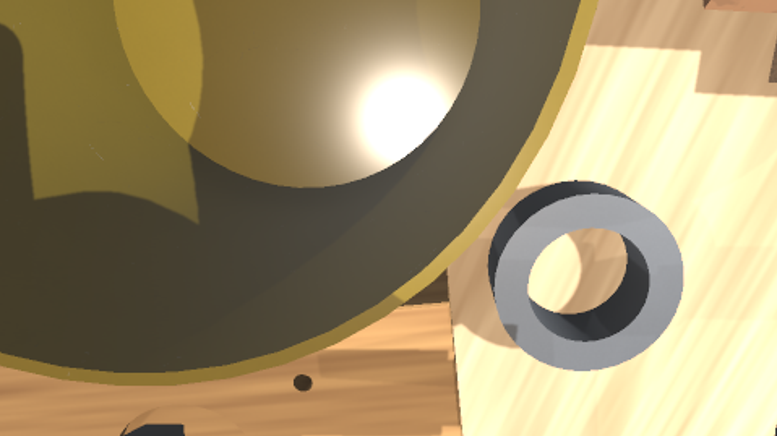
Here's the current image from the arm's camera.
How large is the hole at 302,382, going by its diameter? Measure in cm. 0.4 centimeters
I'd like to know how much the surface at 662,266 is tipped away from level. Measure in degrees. 0 deg
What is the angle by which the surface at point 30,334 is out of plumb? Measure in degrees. 1 deg
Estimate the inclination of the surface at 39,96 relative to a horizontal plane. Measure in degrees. 88 deg
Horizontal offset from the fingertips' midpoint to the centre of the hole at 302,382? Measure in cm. 3.7 centimeters
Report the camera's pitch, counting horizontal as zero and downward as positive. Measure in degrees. 75 deg
